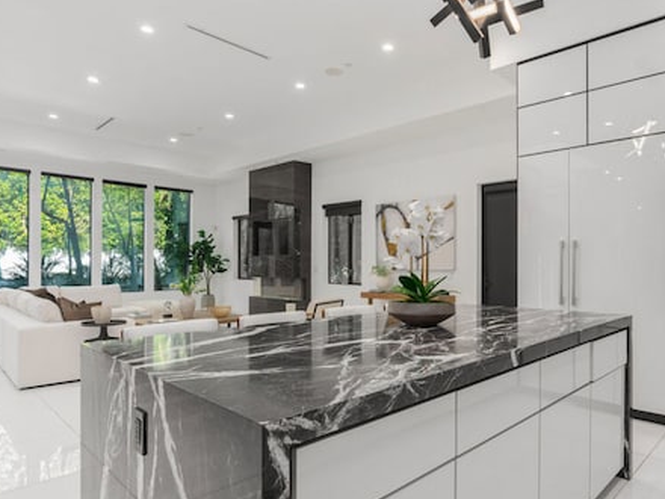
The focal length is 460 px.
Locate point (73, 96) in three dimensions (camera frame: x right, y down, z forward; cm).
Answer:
(-342, -205, 672)

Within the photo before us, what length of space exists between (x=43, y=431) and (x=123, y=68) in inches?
161

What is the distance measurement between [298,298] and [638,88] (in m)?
5.92

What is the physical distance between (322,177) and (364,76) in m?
2.61

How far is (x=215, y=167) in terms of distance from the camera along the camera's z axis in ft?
32.3

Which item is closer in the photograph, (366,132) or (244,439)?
(244,439)

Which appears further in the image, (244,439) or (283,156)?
(283,156)

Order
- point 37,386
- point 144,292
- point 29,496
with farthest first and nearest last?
1. point 144,292
2. point 37,386
3. point 29,496

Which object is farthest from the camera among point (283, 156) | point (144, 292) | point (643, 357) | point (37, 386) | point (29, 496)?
point (144, 292)

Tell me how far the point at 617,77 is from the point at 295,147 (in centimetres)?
507

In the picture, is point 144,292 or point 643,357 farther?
point 144,292

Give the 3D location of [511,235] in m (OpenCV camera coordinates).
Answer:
(2.20, -0.18, 5.38)

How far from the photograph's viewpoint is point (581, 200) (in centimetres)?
358

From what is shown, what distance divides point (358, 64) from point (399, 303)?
398 cm

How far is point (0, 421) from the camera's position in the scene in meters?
3.73

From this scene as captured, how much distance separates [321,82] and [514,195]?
277 centimetres

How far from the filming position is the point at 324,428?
845 millimetres

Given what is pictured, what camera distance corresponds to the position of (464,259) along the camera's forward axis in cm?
576

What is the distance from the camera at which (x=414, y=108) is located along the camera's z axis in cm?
570

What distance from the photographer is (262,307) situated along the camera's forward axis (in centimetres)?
881

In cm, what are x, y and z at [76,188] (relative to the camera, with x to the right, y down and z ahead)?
(-483, -115, 951)

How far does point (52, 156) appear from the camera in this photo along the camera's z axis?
848 cm

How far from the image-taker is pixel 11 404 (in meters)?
4.17
